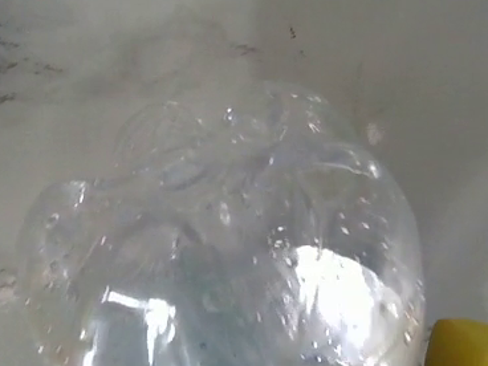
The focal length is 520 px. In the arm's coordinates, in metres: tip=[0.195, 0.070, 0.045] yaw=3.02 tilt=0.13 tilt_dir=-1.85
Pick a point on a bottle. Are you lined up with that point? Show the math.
Bottle: pixel (222, 291)
Where the gripper would land: (196, 344)
Offset right in the picture ≈ 0.005 m
Offset up in the picture ≈ 0.008 m
Picture right, in the arm's axes = (cos(yaw), sin(yaw)) = (cos(3.02), sin(3.02)) = (-0.993, 0.121)
Picture up, in the arm's axes = (-sin(yaw), cos(yaw)) = (-0.121, -0.993)
Move = offset right × picture right + offset up × picture up = 0.005 × (-0.993, 0.121) + 0.008 × (-0.121, -0.993) = (-0.006, -0.007) m
New position = tip + move = (0.195, 0.070) + (-0.006, -0.007) = (0.189, 0.063) m
Length of the move = √((-0.006)² + (-0.007)²) = 0.009 m
Lined up (within 0.02 m)? 0.009 < 0.02, so yes
